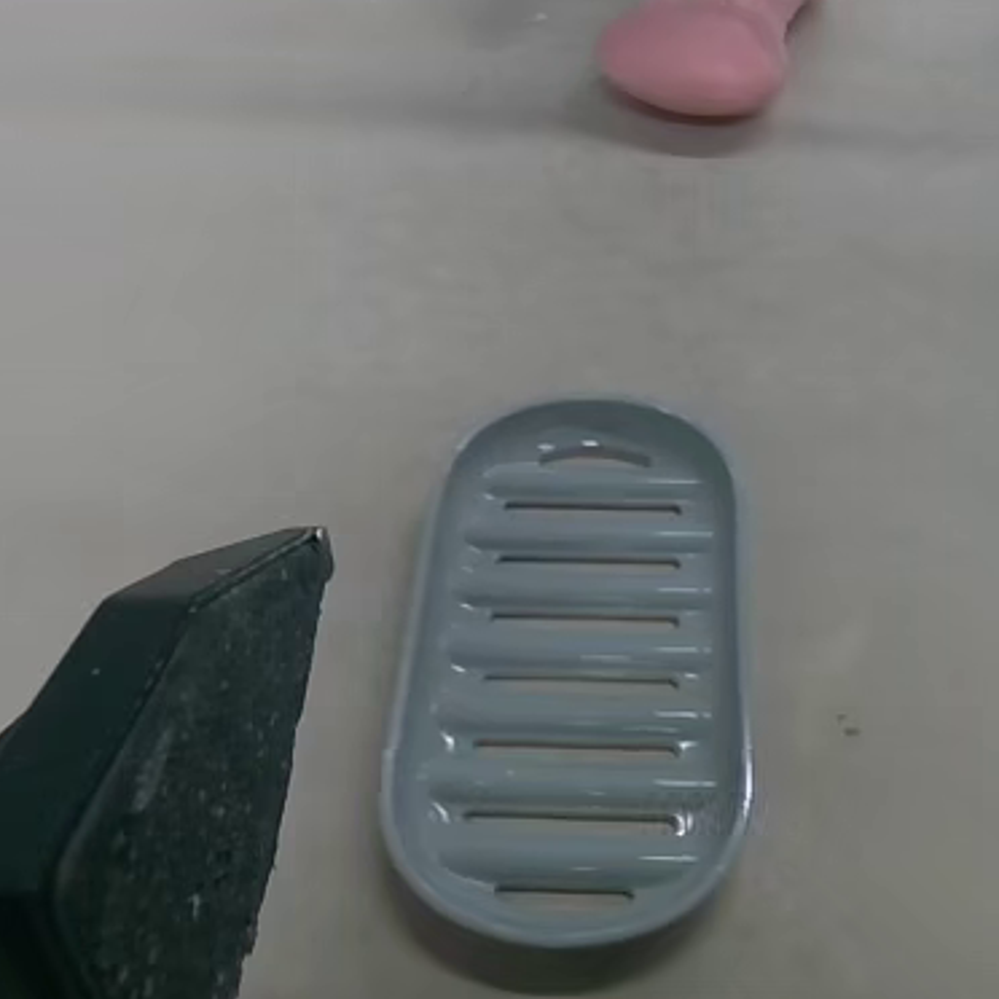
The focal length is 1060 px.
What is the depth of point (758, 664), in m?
0.18
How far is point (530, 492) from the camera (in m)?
0.20
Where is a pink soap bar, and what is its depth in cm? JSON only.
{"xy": [702, 49], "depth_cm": 25.5}
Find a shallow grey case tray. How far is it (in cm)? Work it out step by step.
Pixel: (565, 761)
Edges: (401, 674), (739, 674)
Apparent size = 739 - 401 = 338 px
Actual size ≈ 5.5 cm
Distance from the camera = focal length · actual size / apparent size = 1060 · 5.5 / 338 = 17.2 cm
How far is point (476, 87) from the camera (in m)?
0.28
